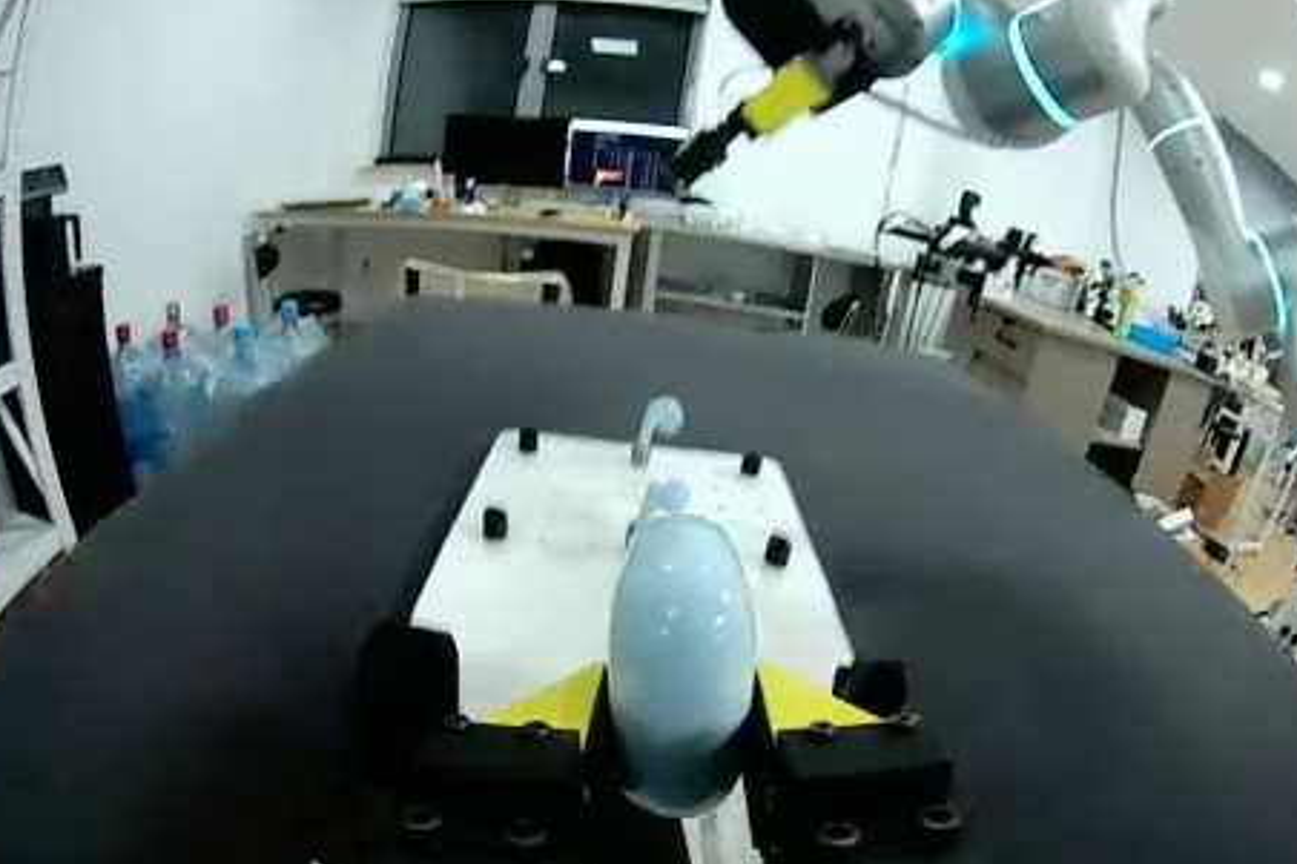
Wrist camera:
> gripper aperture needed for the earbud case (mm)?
26 mm
